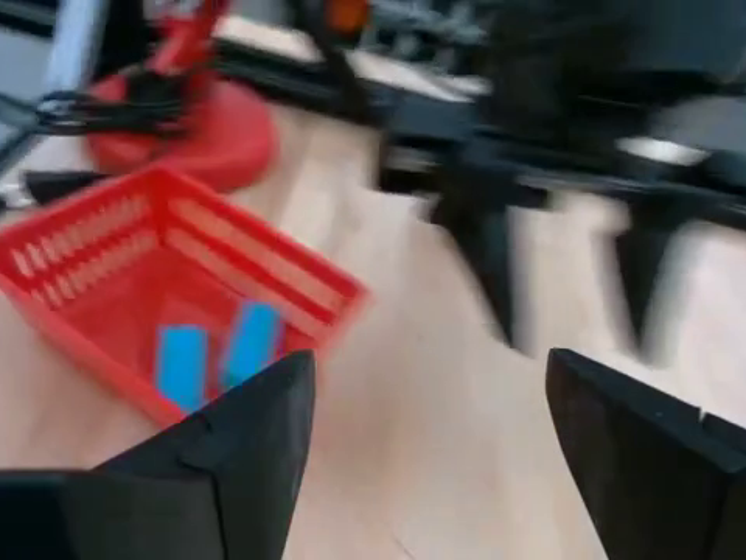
### Say whether the big red dome located at (x=185, y=126) is less than 440 millimetres from the pincer tips. Yes or no?
Yes.

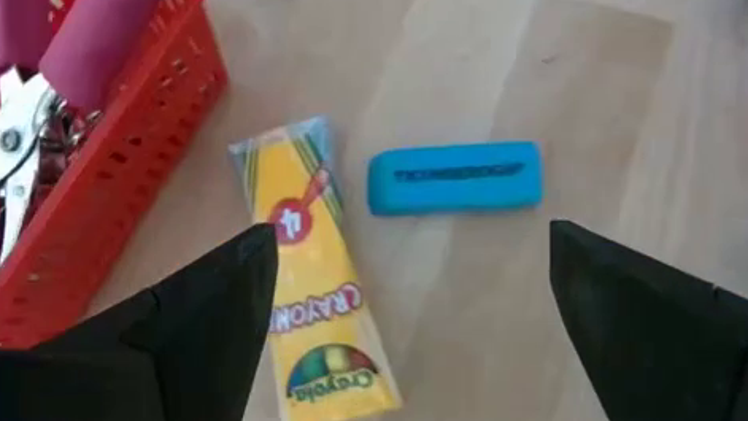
### Say whether the light-blue block located at (x=453, y=177) is less than 30 millimetres from the pincer tips. Yes or no?
No.

